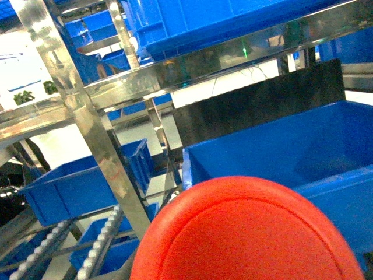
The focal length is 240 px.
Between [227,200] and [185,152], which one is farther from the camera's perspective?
[185,152]

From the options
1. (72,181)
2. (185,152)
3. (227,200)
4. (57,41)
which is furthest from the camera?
(72,181)

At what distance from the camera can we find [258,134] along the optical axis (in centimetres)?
64.7

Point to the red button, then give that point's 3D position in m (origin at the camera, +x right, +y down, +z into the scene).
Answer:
(251, 233), at (0.021, 0.032, 0.083)

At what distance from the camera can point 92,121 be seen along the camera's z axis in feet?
1.114

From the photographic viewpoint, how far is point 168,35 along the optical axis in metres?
0.319

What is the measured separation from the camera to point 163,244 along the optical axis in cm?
7.9

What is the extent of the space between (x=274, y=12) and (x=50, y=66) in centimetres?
31.8

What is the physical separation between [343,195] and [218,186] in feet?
1.102

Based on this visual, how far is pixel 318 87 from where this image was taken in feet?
2.109

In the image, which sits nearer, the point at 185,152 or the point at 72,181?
the point at 185,152

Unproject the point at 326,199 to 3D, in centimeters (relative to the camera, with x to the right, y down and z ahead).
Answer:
(19.9, 8.2, 34.3)

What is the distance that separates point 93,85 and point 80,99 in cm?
2.9

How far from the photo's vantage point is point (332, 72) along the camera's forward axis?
63.5cm

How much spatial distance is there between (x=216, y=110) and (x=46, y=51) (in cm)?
42.7

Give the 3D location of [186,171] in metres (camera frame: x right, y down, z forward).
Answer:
(-0.012, 0.058, 0.507)

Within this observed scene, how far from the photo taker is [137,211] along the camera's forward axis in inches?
16.49

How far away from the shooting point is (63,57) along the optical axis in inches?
11.98
